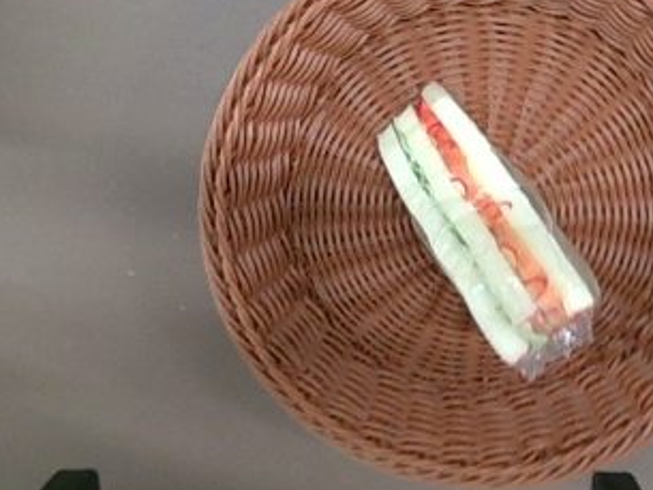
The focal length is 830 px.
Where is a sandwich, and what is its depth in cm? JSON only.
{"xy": [484, 227], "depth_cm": 37.6}
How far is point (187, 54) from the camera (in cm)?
46.3
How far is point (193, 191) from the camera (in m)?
0.477
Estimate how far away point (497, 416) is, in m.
0.472
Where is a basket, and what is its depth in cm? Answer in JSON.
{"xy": [292, 315], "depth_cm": 46.0}
